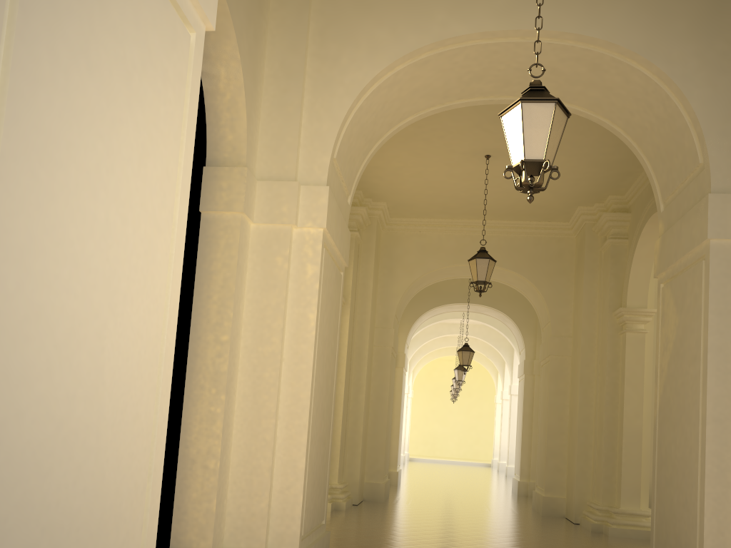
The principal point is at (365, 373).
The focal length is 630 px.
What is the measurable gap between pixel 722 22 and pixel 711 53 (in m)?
0.32

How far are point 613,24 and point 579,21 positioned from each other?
32 cm

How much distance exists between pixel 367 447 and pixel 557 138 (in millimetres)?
10659

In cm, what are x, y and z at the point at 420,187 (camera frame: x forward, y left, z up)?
(1271, -111, 379)

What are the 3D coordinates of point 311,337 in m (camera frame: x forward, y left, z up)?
(6.08, 0.52, 0.36)

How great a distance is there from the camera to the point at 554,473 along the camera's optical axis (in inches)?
545

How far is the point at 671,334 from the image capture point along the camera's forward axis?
656 cm

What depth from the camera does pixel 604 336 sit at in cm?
1255

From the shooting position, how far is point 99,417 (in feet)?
7.70

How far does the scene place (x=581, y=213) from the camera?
521 inches

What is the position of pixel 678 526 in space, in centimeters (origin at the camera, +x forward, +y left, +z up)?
(606, -304, -148)

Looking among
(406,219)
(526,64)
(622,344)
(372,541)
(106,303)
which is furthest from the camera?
(406,219)

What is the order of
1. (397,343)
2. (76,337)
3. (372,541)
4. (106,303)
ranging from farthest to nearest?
(397,343) → (372,541) → (106,303) → (76,337)

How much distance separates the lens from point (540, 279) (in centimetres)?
1430

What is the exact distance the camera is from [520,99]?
167 inches

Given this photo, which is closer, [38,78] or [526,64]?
[38,78]

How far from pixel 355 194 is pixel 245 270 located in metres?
7.67

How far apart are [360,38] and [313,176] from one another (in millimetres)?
1494

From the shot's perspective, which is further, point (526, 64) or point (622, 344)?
point (622, 344)

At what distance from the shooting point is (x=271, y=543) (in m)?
5.93

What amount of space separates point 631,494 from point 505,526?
2.40 metres

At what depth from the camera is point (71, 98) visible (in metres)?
2.07
